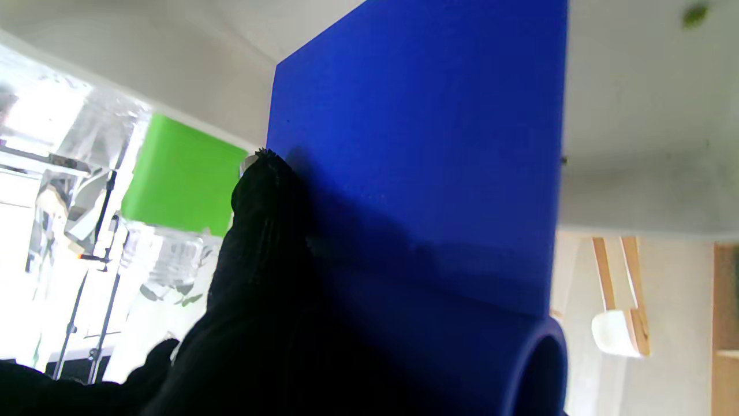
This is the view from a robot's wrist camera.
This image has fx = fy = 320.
1. Please identify which of the spot at column 415, row 144 and the point at column 59, row 252 is nearest the camera.
spot at column 415, row 144
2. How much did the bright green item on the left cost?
I can't tell what the green item cost from a photo.
3. What is the depth value of the point at column 271, row 168 in inches? Digits only.
3.8
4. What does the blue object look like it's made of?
Smooth plastic, by the look of it
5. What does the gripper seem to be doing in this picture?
It seems to be holding or handling a flat blue object with a rounded, tube-like edge.
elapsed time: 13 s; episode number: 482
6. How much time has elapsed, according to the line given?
The elapsed time is given as 13 seconds.
